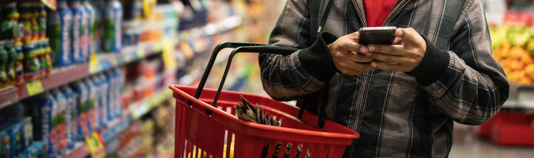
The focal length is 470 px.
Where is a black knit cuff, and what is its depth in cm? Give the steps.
Location: (431, 65)
Edge pixels: (420, 85), (439, 49)
Size in pixels = sqrt((439 - 420)^2 + (85 - 49)^2) = 41 px
Physical size ≈ 7.8 cm
Depth = focal length * physical size / size in pixels = 470 * 7.8 / 41 = 89.4 cm
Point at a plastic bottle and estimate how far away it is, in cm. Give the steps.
Location: (61, 121)
Edge pixels: (58, 89), (63, 153)
Size in pixels = sqrt((63 - 58)^2 + (153 - 89)^2) = 64 px
Physical size ≈ 22.3 cm
Depth = focal length * physical size / size in pixels = 470 * 22.3 / 64 = 163.8 cm
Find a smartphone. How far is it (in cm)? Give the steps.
Location: (377, 35)
Edge pixels: (358, 38), (394, 33)
Size in pixels = sqrt((394 - 358)^2 + (38 - 33)^2) = 36 px
Physical size ≈ 6.6 cm
Depth = focal length * physical size / size in pixels = 470 * 6.6 / 36 = 86.2 cm
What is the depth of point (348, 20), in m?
1.15
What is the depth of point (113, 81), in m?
2.09
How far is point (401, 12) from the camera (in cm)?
110.0
